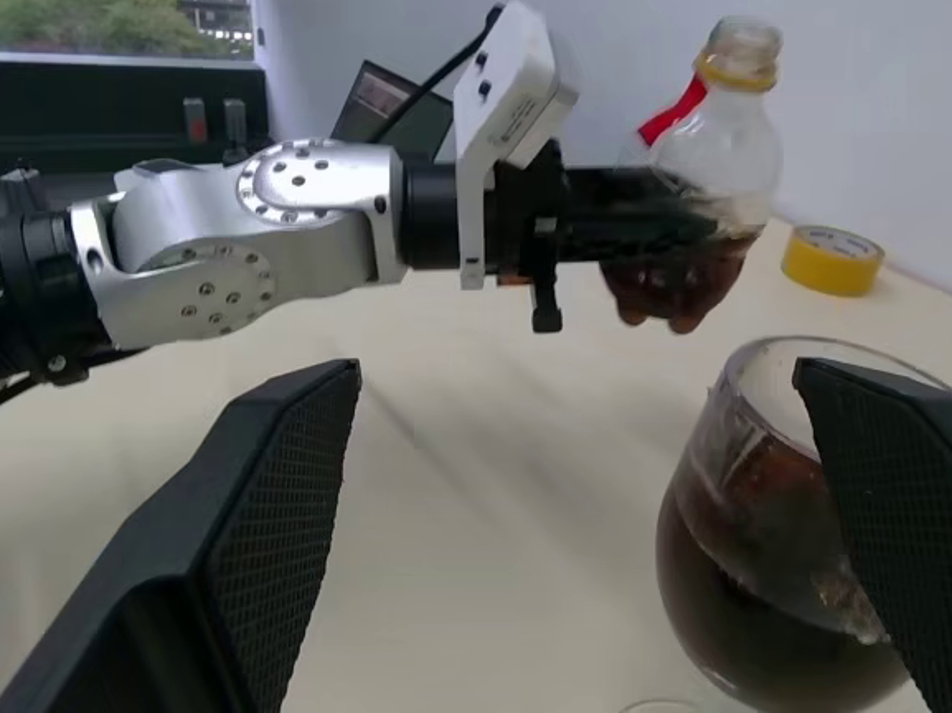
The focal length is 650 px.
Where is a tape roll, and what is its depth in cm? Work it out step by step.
Location: (834, 256)
Edge pixels: (788, 246), (877, 276)
Span in the image = sqrt((877 - 788)**2 + (276 - 246)**2) = 94 px
Real span ~ 8.8 cm
Distance = focal length * real span / span in the image = 650 * 8.8 / 94 = 60.9 cm
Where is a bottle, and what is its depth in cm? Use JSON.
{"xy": [711, 167], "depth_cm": 27.1}
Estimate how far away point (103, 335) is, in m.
0.252
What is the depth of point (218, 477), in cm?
6.5
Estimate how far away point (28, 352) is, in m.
0.240
